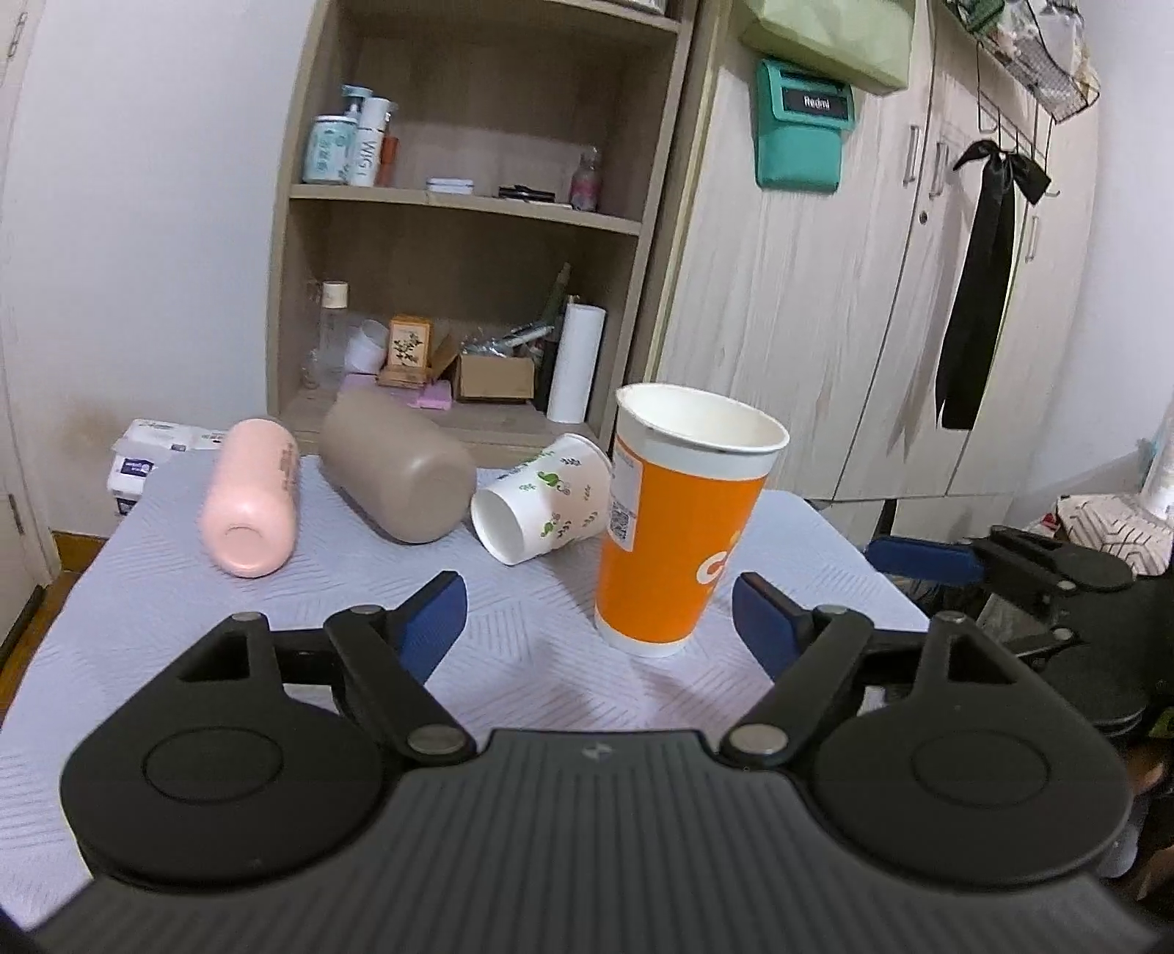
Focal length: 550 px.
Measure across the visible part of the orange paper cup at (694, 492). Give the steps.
Actual size ≈ 14.4 cm
Endpoints: (678, 649), (705, 391)
Size in the image = √((705 − 678)² + (649 − 391)²) = 259 px
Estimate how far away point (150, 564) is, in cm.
24.5
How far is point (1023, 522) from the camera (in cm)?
109.7
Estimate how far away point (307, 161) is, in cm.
54.1
